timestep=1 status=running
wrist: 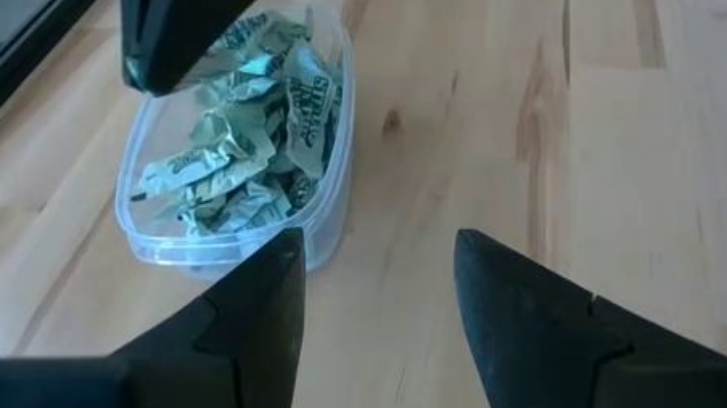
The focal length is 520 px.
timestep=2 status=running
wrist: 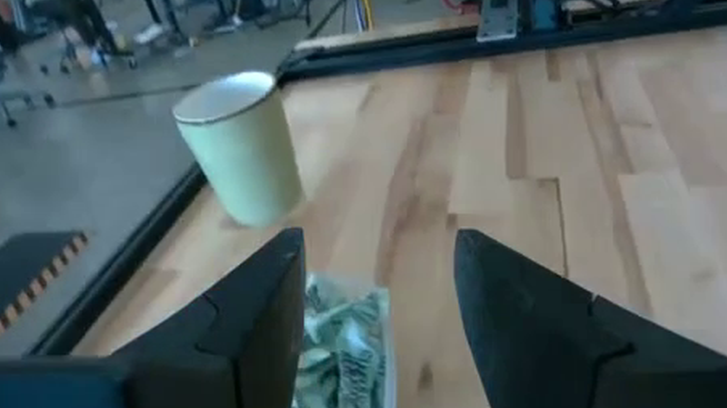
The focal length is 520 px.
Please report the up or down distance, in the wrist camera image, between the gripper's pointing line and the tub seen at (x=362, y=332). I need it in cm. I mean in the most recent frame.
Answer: 12.5 cm down
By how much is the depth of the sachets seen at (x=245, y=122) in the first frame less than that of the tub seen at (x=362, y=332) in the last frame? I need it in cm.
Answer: 5.5 cm
